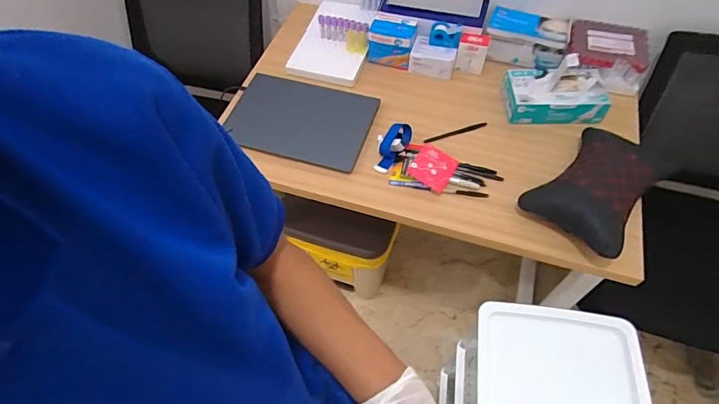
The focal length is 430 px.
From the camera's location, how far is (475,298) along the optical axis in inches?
56.33

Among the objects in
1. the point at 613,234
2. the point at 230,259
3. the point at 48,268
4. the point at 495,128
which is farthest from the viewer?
the point at 495,128

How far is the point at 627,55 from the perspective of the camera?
0.949 m

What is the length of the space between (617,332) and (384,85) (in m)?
0.684

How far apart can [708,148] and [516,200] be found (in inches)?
22.92

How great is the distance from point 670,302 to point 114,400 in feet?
4.301

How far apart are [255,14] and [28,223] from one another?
1.114 metres

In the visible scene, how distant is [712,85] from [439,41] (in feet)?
2.044

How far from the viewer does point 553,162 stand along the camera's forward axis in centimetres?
86.6

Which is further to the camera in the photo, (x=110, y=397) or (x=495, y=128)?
(x=495, y=128)

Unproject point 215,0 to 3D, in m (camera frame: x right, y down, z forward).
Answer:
(-0.392, -0.548, 1.171)

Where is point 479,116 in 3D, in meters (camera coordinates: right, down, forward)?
(0.261, -0.185, 0.938)

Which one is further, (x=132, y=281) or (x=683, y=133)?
(x=683, y=133)

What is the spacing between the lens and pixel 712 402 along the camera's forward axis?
1196 millimetres

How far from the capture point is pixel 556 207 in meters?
0.739

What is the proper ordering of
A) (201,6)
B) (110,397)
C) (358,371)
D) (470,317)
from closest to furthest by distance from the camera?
(110,397)
(358,371)
(201,6)
(470,317)

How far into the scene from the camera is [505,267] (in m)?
1.462

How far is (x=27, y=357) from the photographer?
0.160 meters

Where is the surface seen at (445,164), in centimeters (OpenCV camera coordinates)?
(17.1, -7.5, 85.5)

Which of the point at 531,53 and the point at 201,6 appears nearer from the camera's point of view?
the point at 531,53

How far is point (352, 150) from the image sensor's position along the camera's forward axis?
98.1 cm

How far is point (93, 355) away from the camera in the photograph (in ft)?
0.600

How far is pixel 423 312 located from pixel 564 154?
0.746 m
